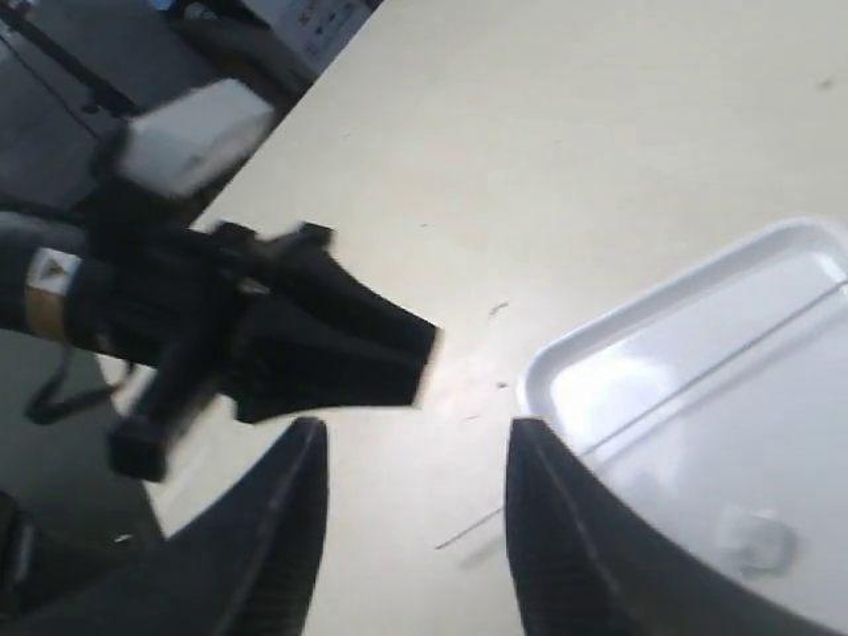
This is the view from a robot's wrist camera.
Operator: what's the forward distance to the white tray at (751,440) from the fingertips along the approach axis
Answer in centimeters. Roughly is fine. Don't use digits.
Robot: seventeen centimetres
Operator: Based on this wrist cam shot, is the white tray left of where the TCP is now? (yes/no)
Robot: no
